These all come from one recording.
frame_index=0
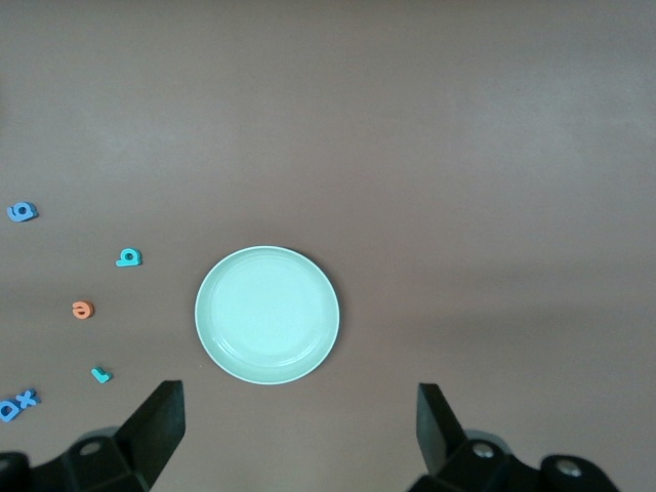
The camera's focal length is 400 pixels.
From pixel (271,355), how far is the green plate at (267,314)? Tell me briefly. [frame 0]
The green plate at (267,314) lies at a distance from pixel (271,355) of about 62 millimeters.
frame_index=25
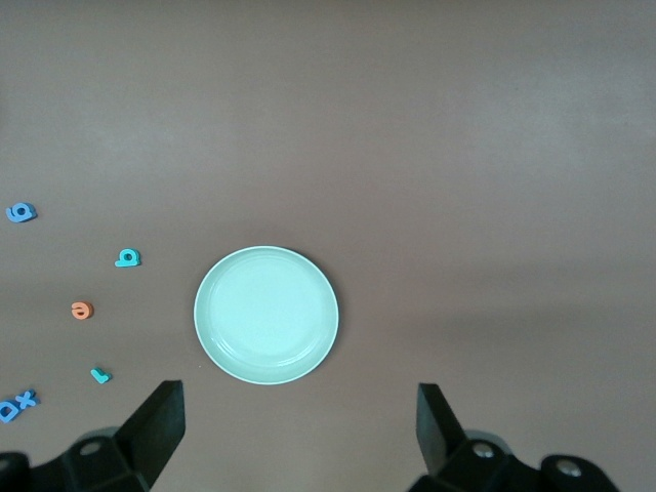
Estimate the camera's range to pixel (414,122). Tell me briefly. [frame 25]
The camera sees pixel (414,122) at a depth of 529 millimeters.
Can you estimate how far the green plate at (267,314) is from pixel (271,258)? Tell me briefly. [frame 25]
distance from pixel (271,258) to the green plate at (267,314) is roughly 81 millimeters
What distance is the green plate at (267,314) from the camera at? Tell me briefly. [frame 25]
The green plate at (267,314) has a depth from the camera of 566 millimeters.
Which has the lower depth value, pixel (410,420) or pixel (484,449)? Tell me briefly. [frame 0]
Of pixel (410,420) and pixel (484,449), the lower depth value goes to pixel (484,449).
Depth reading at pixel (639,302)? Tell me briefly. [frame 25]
In camera coordinates, pixel (639,302) has a depth of 562 millimeters.
